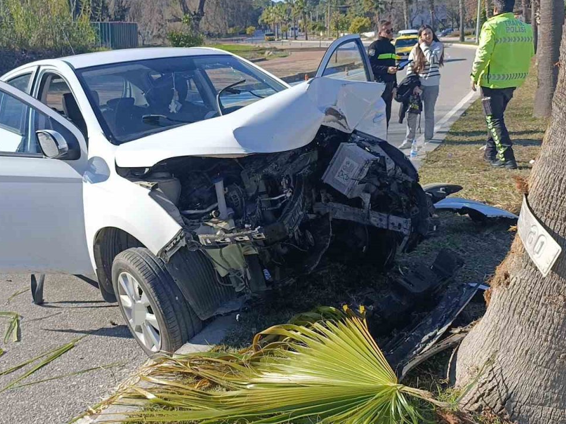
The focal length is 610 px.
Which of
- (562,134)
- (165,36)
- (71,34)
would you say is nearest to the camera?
(562,134)

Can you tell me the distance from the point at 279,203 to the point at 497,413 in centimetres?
160

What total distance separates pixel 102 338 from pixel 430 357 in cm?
219

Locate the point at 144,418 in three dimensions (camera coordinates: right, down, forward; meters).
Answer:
(-0.65, 0.97, 2.84)

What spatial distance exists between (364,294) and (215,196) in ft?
4.45

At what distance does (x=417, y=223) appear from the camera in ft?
13.6

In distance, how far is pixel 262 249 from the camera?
11.4 ft

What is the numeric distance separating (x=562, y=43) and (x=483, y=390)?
4.88 feet

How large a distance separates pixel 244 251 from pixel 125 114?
5.00 feet

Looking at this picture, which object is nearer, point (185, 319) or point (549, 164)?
point (549, 164)

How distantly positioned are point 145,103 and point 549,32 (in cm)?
892

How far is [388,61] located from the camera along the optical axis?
31.1 ft

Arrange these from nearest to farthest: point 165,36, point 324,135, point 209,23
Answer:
point 324,135 < point 165,36 < point 209,23

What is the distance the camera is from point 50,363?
12.6 feet

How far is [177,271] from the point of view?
3.49 m

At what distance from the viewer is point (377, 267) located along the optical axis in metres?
4.41

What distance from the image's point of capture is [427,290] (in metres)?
3.56

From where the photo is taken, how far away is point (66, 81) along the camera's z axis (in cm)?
435

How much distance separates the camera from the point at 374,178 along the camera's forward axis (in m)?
4.02

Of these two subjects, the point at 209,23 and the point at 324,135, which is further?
the point at 209,23

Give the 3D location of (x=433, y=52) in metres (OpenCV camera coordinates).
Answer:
(2.32, -2.46, 9.56)

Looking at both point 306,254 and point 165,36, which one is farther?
point 165,36

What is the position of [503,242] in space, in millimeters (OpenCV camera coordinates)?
(1807, 254, 5119)
